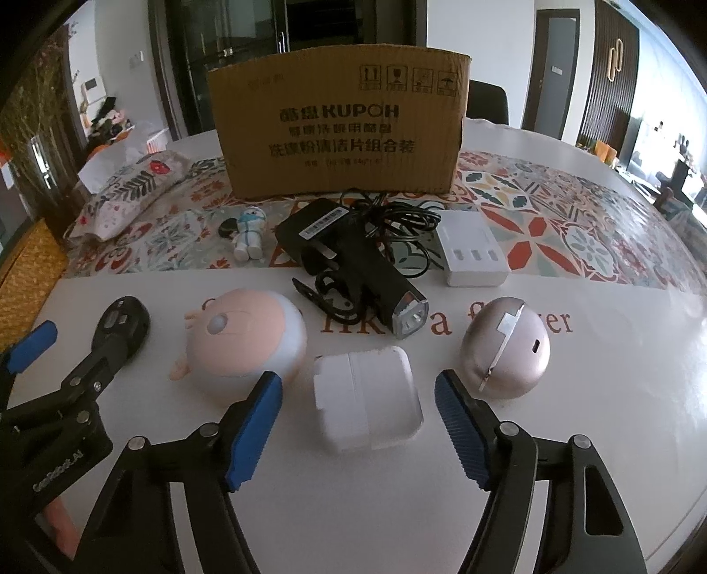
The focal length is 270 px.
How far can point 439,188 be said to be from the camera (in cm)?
24.9

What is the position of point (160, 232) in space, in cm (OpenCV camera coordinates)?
(-22.9, -8.4, 24.8)

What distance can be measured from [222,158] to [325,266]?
36.6 centimetres

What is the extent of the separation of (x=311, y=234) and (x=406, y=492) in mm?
161

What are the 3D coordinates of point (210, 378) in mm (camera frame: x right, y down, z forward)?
(-72, 37, 116)

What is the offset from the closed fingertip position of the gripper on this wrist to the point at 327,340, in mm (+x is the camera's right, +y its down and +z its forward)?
(-19, -15, 30)

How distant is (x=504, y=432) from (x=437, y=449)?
0.197ft

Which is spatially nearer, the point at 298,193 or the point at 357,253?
the point at 357,253

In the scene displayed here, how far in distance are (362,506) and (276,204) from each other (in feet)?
0.87

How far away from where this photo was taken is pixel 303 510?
10.0 centimetres

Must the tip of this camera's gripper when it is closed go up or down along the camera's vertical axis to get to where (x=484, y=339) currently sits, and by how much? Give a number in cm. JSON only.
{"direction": "up", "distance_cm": 1.9}

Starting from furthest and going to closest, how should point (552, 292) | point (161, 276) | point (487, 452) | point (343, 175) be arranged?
point (343, 175), point (161, 276), point (552, 292), point (487, 452)

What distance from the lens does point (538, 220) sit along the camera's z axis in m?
0.24

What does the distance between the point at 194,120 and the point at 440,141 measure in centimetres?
188.8

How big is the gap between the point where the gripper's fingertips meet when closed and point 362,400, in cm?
2.2

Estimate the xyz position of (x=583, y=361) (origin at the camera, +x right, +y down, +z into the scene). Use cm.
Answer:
(15.8, 4.0, 13.9)

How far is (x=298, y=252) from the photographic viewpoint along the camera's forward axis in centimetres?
17.8

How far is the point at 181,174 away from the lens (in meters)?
0.33

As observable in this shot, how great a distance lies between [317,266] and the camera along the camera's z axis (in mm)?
186

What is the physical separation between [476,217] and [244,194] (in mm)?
233

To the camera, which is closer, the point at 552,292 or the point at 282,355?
the point at 282,355

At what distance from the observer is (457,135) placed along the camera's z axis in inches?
7.84

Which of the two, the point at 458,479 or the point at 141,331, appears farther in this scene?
the point at 141,331

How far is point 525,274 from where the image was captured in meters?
0.19

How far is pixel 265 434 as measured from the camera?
0.303 feet

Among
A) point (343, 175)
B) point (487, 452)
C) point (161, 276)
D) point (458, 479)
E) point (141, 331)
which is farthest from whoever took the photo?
point (343, 175)

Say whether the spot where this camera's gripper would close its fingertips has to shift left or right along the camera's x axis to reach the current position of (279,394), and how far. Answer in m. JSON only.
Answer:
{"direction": "left", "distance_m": 0.035}
